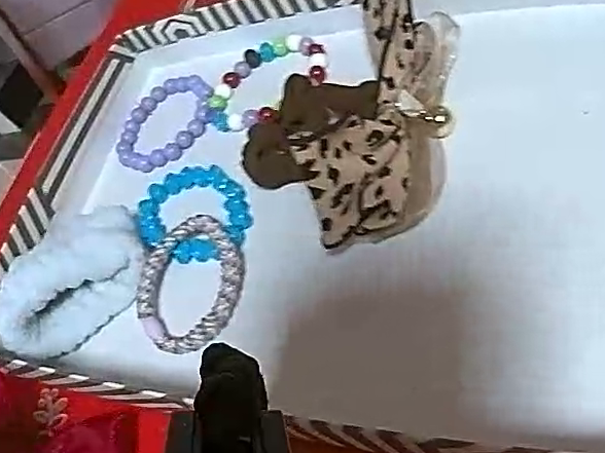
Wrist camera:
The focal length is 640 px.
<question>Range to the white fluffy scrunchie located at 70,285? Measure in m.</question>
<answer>0.290 metres</answer>
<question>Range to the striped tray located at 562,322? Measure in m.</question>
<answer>0.193 metres</answer>
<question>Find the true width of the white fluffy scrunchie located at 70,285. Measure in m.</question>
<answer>0.050 metres</answer>
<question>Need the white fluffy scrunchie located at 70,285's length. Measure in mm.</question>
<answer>83 millimetres</answer>
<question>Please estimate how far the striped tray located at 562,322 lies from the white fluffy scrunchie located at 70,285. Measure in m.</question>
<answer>0.209 metres</answer>
